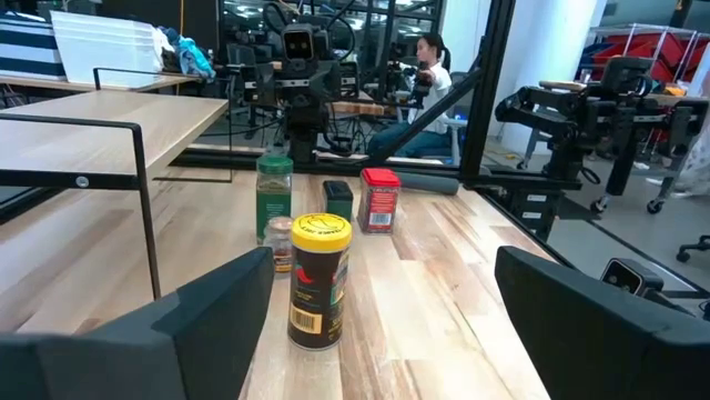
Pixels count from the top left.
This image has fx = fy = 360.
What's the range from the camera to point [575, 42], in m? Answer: Approximately 3.388 metres
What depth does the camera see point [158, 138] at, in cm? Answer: Approximately 33.9 centimetres
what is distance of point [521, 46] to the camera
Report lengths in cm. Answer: Approximately 359.8 centimetres
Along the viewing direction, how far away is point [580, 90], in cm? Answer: Approximately 73.1 centimetres
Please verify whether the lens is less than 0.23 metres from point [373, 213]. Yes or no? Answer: No
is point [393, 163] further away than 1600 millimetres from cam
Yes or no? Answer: No
